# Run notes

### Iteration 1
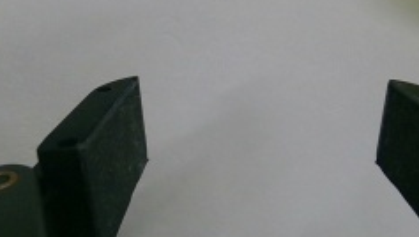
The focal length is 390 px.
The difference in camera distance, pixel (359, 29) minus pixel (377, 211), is 5.8 cm.
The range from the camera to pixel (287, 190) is 15.7 cm.

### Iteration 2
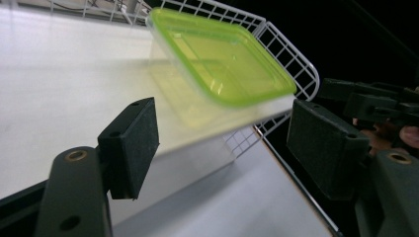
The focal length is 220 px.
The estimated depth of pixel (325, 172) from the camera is 8.1 cm.
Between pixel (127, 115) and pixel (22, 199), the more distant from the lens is pixel (127, 115).
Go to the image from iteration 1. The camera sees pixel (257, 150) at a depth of 16.2 cm.
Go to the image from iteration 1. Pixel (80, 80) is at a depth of 15.4 cm.
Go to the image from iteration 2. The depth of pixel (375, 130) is 26.5 cm.
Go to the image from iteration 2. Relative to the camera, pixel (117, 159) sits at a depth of 7.4 cm.
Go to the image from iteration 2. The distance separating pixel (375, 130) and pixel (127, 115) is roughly 29.9 cm.
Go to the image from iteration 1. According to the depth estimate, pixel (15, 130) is 13.8 cm from the camera.
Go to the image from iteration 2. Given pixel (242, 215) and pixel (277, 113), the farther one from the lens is pixel (242, 215).
